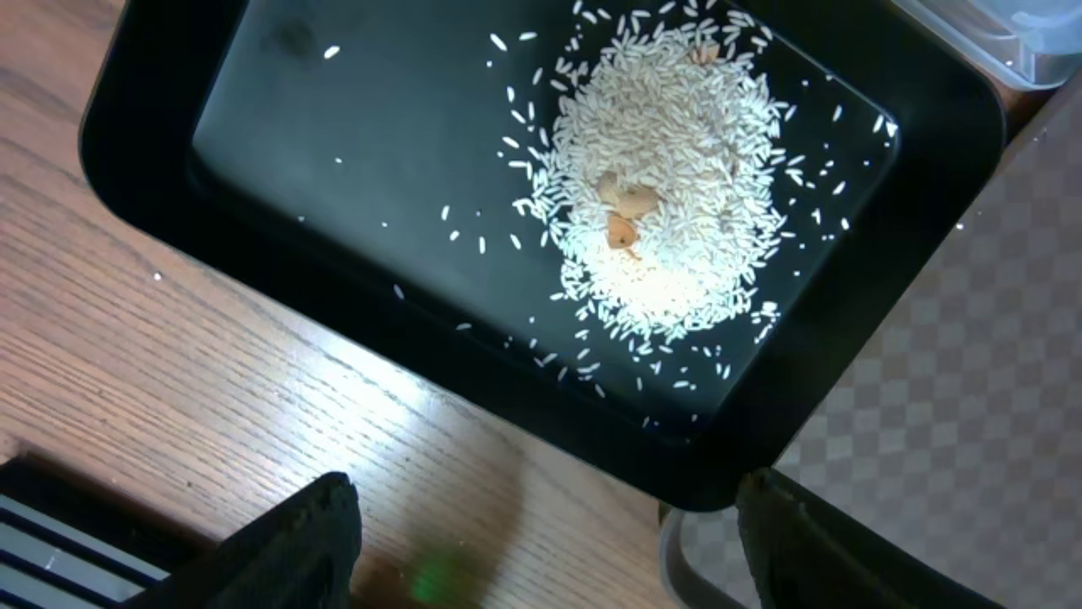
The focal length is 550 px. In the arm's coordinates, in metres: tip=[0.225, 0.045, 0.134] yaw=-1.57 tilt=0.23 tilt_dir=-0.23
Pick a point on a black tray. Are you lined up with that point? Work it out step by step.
Black tray: pixel (212, 166)
Spot straight below the gripper: (526, 306)
Gap right in the picture ≈ -0.124 m
Gap up in the picture ≈ 0.057 m
Picture right, in the arm's axes = (cos(yaw), sin(yaw)) = (cos(-1.57), sin(-1.57)) = (0.001, -1.000)
Picture up, in the arm's axes = (-sin(yaw), cos(yaw)) = (1.000, 0.001)
Move = gap right × picture right + gap up × picture up = -0.124 × (0.001, -1.000) + 0.057 × (1.000, 0.001) = (0.057, 0.124) m
New position = tip + move = (0.225, 0.045) + (0.057, 0.124) = (0.282, 0.169) m
Distance to move = √(0.057² + 0.124²) = 0.136 m
Lined up (within 0.02 m)? 0.136 ≥ 0.02, so no
